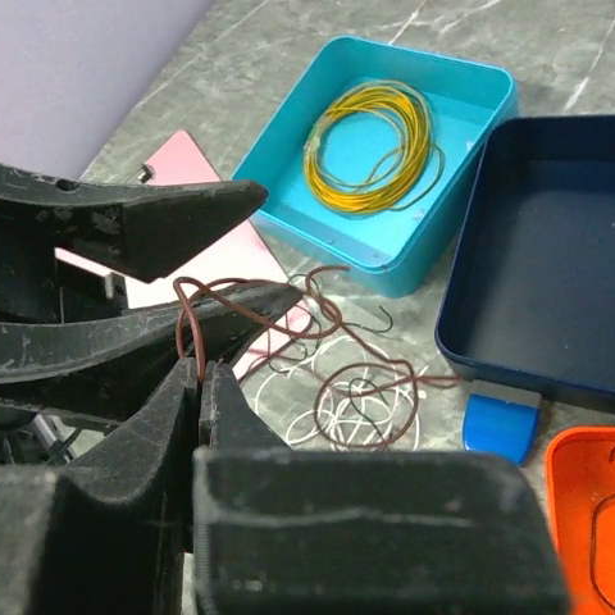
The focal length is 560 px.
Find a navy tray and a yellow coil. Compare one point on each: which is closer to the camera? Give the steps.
Navy tray: at (601, 306), depth ≈ 37.3 cm
Yellow coil: at (387, 99), depth ≈ 50.8 cm
Comparison: 37.3 < 50.8
Closer to the camera: navy tray
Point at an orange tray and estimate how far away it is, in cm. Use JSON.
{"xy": [591, 477], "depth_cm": 34.2}
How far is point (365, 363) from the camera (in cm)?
44.2
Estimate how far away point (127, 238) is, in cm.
23.8
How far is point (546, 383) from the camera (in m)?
0.33
